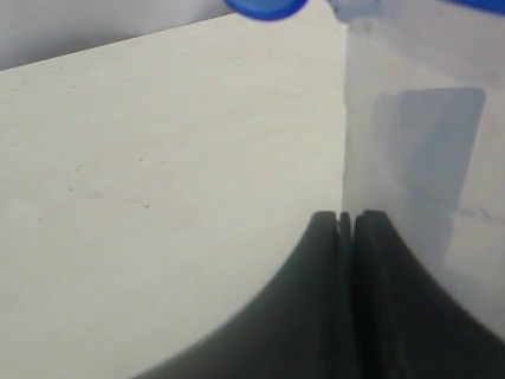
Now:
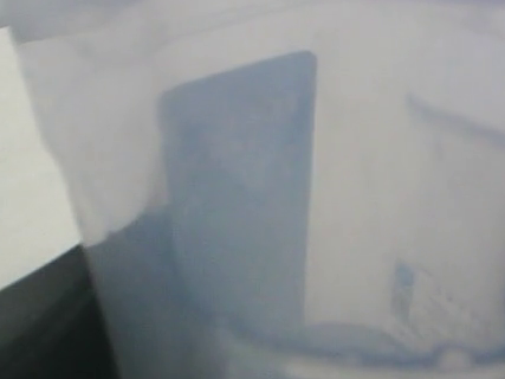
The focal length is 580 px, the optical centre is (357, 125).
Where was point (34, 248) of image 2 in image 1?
[235, 187]
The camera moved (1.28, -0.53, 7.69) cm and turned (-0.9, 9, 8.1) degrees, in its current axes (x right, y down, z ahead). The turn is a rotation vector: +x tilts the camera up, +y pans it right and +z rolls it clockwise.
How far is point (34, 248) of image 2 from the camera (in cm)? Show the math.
Match in image 1: (235, 187)
Lens distortion: small
Corrected for the turn = (235, 187) rotated by (0.9, -9, -8.1) degrees = (146, 204)
Parallax in x = 146 − 34 = 112 px
Pixels from centre = 146 − 357 = -211 px
Depth = (focal length × move right − pixels from centre × move ahead) / parallax = (580 × 1.28 − (-211) × 7.69) / 112 = (742.4 − (-1622.59)) / 112 = 2364.99 / 112 = 21.1 cm
